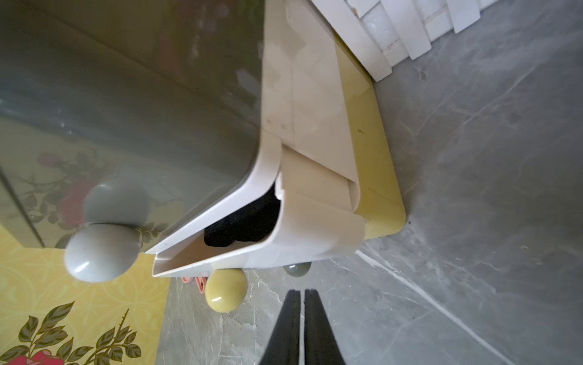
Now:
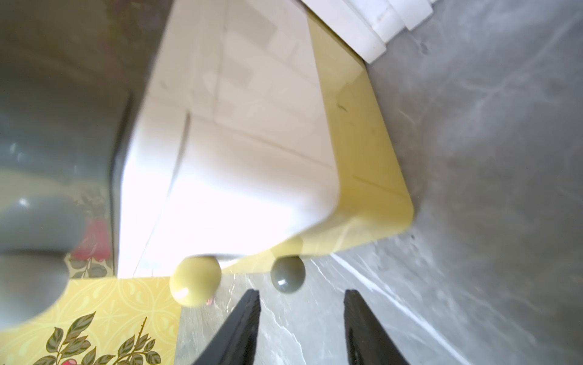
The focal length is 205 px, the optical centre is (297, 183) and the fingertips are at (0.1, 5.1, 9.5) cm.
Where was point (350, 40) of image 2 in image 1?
[363, 60]
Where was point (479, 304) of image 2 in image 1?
[458, 269]
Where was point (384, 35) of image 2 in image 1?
[391, 60]
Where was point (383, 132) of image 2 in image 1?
[384, 143]
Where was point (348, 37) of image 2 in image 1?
[362, 57]
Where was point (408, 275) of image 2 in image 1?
[405, 252]
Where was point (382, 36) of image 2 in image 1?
[389, 61]
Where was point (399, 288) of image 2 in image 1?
[397, 263]
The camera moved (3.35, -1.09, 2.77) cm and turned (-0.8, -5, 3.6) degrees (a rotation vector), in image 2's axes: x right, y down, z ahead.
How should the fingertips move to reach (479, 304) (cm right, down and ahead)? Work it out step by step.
Same point in image 1: (458, 269)
Lens distortion: small
Corrected for the turn = (458, 269) rotated by (0.8, 5, -3.6) degrees = (494, 261)
Shift in y = 261 - 304 = -43 px
Pixels from centre = 261 - 183 = 78 px
Depth = (focal length * move down - pixels from centre * move ahead) / shift = (205 * (-1.09) - 78 * 2.77) / (-43) = (-223.45 - 216.06) / (-43) = -439.51 / (-43) = 10.2 cm
Right of the camera: about 9.1 cm
Down from the camera: about 5.6 cm
From the fingertips = (right, down, depth) - fingertips = (9.1, 5.6, 10.2) - (0.1, 5.1, 9.5) = (9.0, 0.5, 0.7) cm
Between the fingers? no
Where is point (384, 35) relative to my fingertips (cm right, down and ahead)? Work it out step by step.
Same point in image 1: (391, 60)
Lens distortion: small
Corrected for the turn = (391, 60) rotated by (0.8, 5, -3.6) degrees = (406, 44)
Shift in x = 406 - 384 = 22 px
Pixels from centre = 406 - 297 = 109 px
Depth = (focal length * move right - pixels from centre * move ahead) / shift = (205 * 3.35 - 109 * 2.77) / 22 = (686.75 - 301.93) / 22 = 384.82 / 22 = 17.5 cm
Right of the camera: about 7.4 cm
Down from the camera: about -11.8 cm
From the fingertips = (right, down, depth) - fingertips = (7.4, -11.8, 17.5) - (0.1, 5.1, 9.5) = (7.3, -16.9, 8.0) cm
Between the fingers? no
